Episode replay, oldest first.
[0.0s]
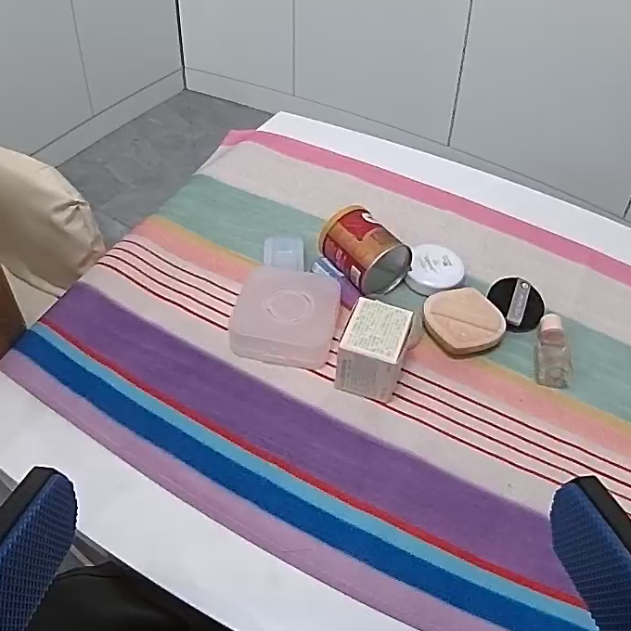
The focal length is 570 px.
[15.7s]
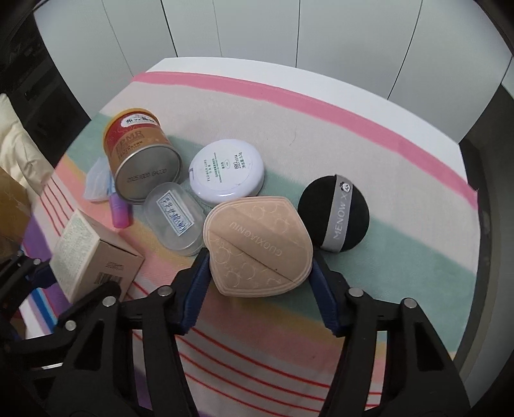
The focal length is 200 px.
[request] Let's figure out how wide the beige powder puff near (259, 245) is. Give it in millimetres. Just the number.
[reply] 60
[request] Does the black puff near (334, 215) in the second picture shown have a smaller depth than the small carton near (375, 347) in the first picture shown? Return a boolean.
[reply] true
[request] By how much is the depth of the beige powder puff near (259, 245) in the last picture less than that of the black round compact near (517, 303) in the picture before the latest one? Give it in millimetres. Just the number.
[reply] 363
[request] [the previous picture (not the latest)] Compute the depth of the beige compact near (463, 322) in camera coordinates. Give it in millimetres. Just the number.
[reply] 456
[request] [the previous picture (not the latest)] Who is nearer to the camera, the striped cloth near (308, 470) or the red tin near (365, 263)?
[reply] striped cloth
